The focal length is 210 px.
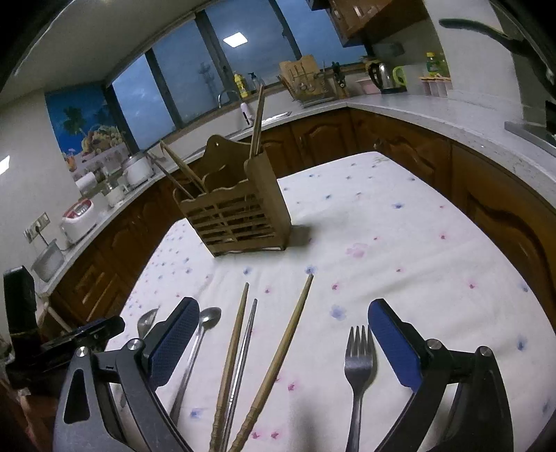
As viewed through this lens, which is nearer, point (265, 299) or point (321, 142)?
point (265, 299)

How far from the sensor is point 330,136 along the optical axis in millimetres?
1103

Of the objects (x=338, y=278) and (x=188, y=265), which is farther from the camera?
(x=188, y=265)

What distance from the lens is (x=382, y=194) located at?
1.056 ft

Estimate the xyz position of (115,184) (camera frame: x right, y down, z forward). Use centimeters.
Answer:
(-125.3, -39.4, 123.1)

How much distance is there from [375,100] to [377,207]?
30.33 inches

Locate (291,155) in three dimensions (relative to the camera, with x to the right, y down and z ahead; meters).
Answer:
(0.059, -0.470, 1.191)

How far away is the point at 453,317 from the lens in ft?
0.44

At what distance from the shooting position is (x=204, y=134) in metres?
1.60

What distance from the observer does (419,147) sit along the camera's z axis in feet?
1.33

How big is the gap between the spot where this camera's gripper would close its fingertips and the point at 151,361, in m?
0.09

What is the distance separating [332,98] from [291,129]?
1.760 feet

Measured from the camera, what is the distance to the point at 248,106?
1.42 m

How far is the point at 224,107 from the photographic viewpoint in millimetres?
1481

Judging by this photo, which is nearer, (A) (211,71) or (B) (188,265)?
(B) (188,265)

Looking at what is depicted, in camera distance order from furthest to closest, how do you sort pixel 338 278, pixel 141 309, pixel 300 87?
pixel 300 87 → pixel 141 309 → pixel 338 278

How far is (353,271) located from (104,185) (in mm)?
1939

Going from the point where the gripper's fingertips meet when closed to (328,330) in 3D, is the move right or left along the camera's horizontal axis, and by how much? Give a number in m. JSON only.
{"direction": "right", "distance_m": 0.044}

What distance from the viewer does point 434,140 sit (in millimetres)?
323

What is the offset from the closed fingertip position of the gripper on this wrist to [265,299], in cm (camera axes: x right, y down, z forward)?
(-1.9, 3.7, 11.4)

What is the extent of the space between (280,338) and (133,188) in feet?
5.96

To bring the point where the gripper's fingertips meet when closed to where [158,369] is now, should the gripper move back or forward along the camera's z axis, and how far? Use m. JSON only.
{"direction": "back", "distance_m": 0.070}

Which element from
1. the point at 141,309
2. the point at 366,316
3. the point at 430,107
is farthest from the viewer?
the point at 430,107

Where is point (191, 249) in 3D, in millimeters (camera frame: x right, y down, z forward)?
(-185, 27, 415)

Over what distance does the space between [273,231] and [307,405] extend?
0.21 meters

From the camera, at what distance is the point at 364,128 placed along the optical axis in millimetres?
854

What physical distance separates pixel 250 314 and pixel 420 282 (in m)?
0.19
